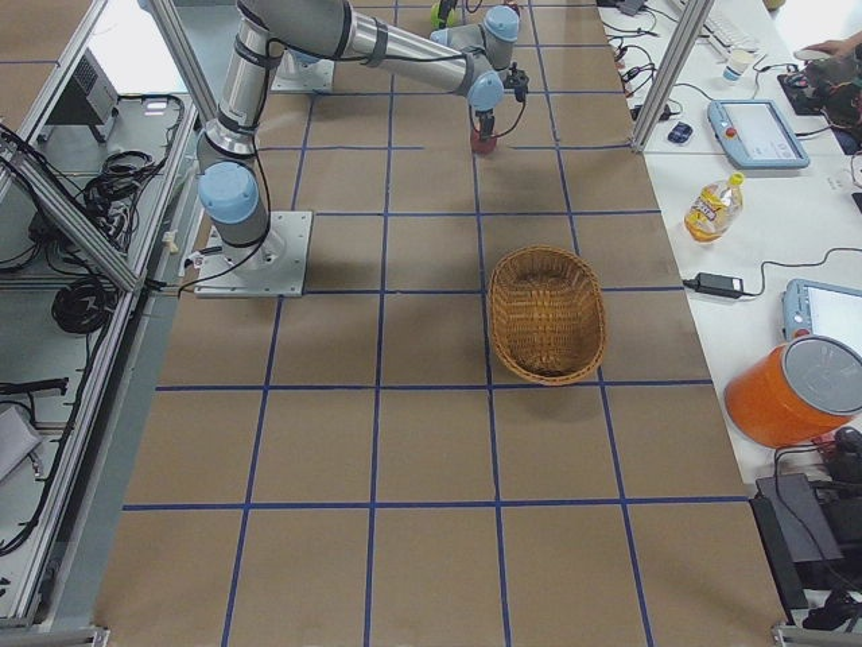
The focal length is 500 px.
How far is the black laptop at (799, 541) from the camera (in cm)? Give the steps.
Opposite edges: (763, 553), (835, 529)
Actual span ≈ 13.5 cm
Span in the image = √((835 − 763)² + (553 − 529)²) = 76 px
Distance = focal length × actual span ÷ span in the image = 500 × 13.5 ÷ 76 = 88.8 cm
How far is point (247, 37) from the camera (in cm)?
92.5
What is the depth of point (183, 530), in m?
0.925
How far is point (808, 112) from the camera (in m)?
1.587
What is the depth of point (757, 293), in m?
1.261
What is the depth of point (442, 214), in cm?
129.7
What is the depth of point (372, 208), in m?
1.309
